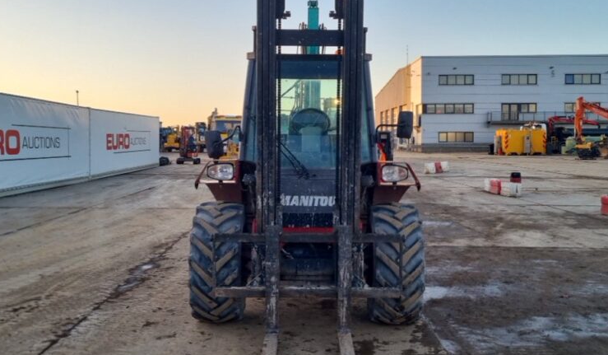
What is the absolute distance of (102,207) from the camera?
14.1 m

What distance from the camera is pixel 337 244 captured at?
415 centimetres

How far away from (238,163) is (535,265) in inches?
202

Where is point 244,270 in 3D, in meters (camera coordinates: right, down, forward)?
(-0.56, 0.87, 4.80)

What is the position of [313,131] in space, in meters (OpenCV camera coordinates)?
(0.10, -0.46, 5.07)

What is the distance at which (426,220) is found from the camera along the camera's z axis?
473 inches

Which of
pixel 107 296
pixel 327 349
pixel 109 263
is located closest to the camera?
pixel 327 349

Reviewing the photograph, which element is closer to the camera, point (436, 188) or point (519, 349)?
point (519, 349)

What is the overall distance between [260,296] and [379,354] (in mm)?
1157

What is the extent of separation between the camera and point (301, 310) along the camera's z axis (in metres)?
5.44

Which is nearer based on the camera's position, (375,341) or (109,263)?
(375,341)

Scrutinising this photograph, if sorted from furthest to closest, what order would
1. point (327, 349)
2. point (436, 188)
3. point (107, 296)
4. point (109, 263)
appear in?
1. point (436, 188)
2. point (109, 263)
3. point (107, 296)
4. point (327, 349)

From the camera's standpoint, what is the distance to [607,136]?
137 feet

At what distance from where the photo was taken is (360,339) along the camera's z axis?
4.65 m

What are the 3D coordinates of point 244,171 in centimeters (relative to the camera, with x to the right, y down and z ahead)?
(-61, -6, 521)

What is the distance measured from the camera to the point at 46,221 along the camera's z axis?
11.6 meters

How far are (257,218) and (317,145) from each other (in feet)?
3.47

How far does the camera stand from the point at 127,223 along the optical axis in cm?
1142

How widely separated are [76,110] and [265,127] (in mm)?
18478

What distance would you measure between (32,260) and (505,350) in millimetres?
6876

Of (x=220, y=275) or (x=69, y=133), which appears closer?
(x=220, y=275)

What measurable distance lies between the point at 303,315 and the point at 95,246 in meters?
5.16

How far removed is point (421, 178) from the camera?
77.9 feet
